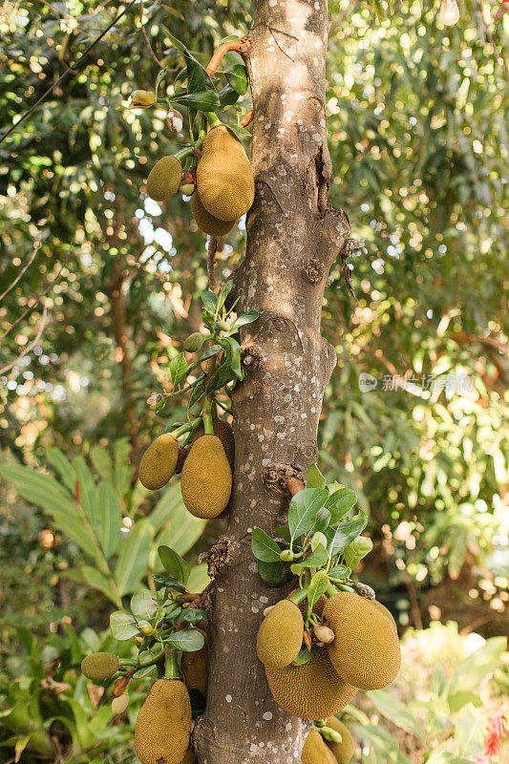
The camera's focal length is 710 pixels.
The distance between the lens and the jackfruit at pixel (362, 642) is 1.60 meters.
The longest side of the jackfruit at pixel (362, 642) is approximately 0.24 meters.
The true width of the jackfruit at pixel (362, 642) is 0.16 meters.
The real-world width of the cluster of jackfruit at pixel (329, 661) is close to 0.31 meters.
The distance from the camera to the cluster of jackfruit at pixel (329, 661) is 1.72 meters.
